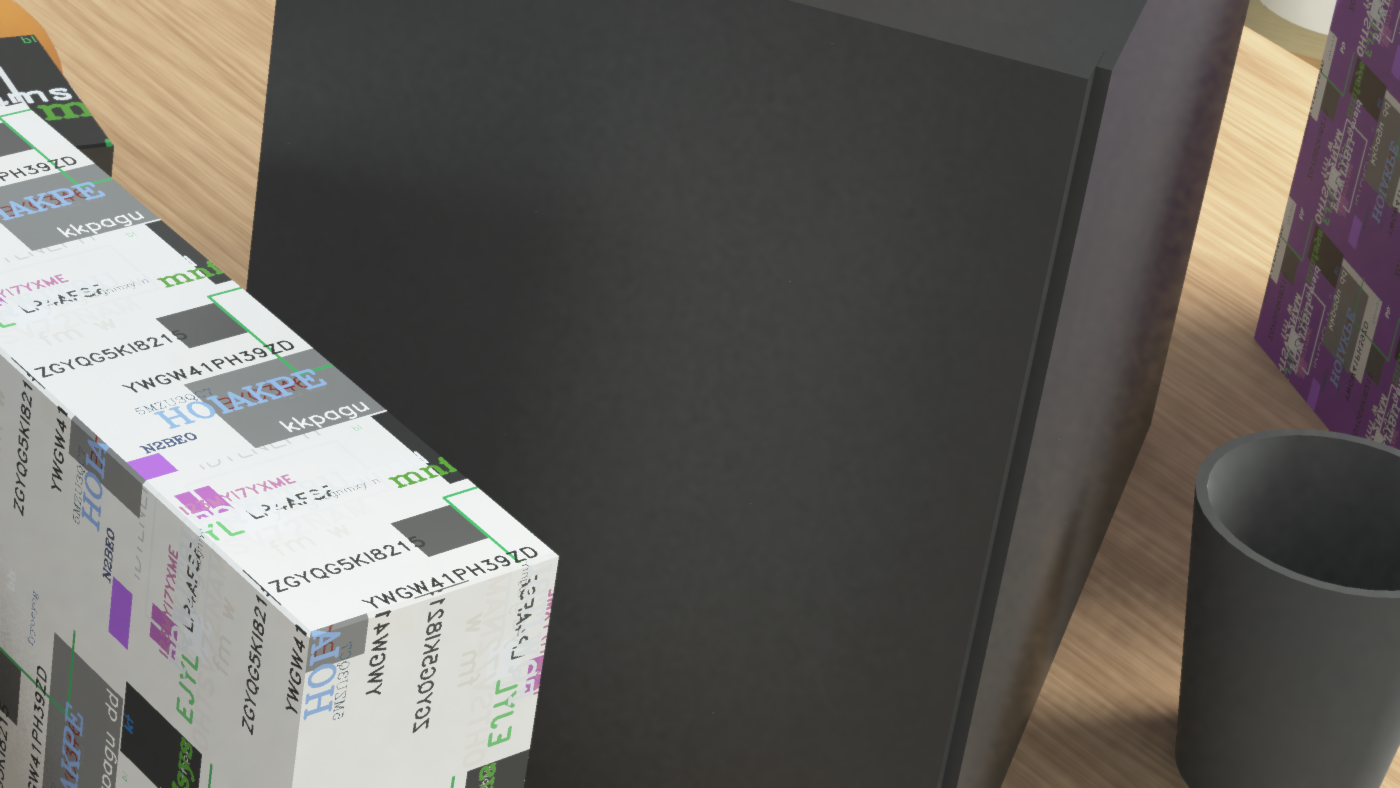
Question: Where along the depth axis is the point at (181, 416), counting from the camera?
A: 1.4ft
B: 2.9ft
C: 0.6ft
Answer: B

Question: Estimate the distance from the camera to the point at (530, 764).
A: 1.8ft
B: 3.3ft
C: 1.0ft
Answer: B

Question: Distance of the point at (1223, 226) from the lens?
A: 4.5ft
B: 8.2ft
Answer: A

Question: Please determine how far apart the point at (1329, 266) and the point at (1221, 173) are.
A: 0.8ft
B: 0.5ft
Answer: B

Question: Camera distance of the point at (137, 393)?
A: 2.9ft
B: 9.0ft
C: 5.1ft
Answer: A

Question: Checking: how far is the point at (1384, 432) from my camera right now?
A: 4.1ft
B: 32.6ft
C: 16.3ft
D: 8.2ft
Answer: A

